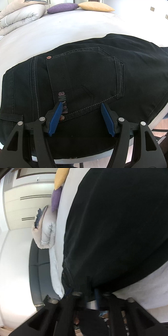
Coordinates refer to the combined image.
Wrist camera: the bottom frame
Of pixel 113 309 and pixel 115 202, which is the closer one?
pixel 113 309

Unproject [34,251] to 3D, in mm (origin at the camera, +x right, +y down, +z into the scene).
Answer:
(-1174, -39, 1618)

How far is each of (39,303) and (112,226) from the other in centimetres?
156.6

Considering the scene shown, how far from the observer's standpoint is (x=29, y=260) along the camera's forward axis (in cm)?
147.6

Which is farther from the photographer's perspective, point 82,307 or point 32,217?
point 32,217

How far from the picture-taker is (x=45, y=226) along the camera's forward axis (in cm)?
94.7

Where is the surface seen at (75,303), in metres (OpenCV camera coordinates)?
(-0.009, 0.050, 0.066)

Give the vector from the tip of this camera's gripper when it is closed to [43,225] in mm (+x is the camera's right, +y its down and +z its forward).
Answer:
(-567, -414, 835)

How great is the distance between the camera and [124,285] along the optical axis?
0.312 feet

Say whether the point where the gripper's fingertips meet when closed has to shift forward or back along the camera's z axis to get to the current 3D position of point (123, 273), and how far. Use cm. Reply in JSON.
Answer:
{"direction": "back", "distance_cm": 3.3}

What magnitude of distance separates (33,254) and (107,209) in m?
1.89

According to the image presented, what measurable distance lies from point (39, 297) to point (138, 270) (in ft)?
5.09

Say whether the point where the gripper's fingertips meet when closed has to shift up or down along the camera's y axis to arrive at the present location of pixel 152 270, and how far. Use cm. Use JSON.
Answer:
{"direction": "up", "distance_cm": 2.5}

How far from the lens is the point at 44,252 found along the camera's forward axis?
164.0 centimetres

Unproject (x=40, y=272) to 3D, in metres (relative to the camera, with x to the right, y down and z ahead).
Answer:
(-0.874, 0.396, 1.380)

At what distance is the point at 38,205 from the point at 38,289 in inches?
92.86

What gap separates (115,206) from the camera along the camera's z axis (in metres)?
0.08

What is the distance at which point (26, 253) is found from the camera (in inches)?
68.21

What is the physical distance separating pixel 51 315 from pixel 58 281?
3.772ft

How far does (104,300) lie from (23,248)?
95.46 inches

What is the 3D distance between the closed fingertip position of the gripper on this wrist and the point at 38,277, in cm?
155.4

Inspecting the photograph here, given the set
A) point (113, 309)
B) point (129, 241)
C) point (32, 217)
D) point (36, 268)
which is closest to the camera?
point (113, 309)

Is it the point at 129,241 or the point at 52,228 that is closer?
the point at 129,241

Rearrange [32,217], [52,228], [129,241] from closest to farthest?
[129,241] < [52,228] < [32,217]

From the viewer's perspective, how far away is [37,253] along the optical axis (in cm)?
160.1

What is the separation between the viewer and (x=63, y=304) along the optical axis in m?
0.06

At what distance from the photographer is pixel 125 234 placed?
81 millimetres
